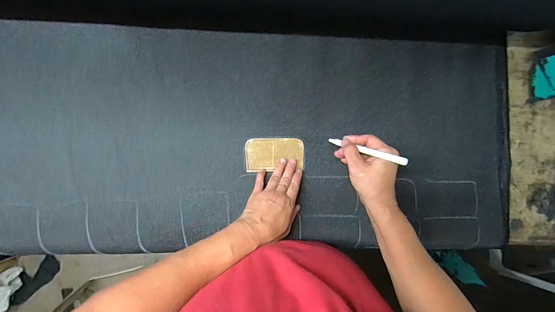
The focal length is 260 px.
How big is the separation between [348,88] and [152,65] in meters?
0.346

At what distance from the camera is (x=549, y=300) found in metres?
1.294

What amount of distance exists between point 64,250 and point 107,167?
15.3cm

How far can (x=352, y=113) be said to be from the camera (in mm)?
472

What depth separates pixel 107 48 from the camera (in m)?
0.444

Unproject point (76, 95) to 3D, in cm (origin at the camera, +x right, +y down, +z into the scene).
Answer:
(-33.8, -10.1, 43.8)

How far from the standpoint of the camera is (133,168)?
0.441 m

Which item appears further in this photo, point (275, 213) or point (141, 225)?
point (141, 225)

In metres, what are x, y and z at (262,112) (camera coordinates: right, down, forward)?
(-0.026, -0.077, 0.462)

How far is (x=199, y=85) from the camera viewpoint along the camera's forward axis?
18.01 inches

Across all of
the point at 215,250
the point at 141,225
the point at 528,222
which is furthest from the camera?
the point at 528,222

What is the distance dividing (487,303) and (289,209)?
167.9 centimetres

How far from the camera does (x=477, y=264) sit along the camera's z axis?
4.737 ft

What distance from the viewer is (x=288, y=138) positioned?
46.0cm

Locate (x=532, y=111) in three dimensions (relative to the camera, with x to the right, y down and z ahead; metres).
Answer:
(0.482, -0.083, 0.493)

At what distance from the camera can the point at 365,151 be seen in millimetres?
363

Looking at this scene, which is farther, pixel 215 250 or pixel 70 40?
pixel 70 40

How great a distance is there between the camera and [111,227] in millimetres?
431

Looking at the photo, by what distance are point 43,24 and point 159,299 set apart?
48.1 centimetres

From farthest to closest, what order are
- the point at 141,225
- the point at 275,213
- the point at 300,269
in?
the point at 141,225
the point at 275,213
the point at 300,269

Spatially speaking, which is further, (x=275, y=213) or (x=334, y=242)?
(x=334, y=242)

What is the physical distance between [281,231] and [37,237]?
0.401 m

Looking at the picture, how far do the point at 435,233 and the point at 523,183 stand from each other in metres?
0.199
